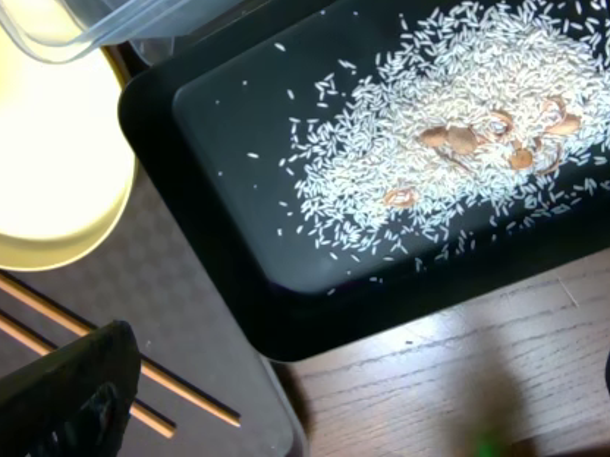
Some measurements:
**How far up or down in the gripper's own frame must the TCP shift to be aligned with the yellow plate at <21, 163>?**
4.1 cm down

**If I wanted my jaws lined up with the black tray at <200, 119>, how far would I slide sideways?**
10.3 cm left

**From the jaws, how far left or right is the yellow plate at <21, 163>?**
22.8 cm left

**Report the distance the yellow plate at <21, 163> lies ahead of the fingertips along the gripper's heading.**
21.6 cm

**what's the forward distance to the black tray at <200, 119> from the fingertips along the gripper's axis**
20.9 cm

